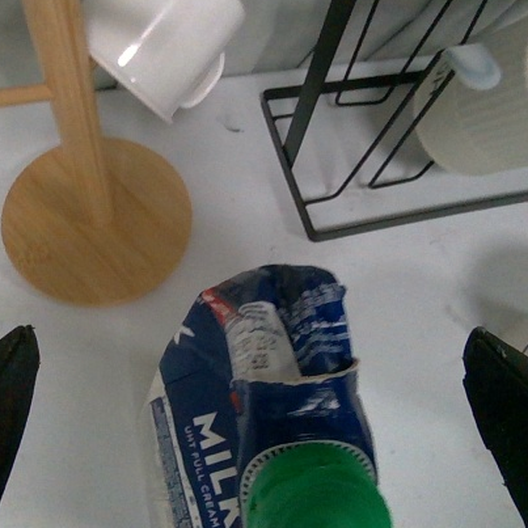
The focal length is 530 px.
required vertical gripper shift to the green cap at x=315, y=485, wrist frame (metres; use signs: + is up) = -0.029
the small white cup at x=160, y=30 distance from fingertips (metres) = 0.172
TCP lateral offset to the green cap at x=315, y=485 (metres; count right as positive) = 0.016
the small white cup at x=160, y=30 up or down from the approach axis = up
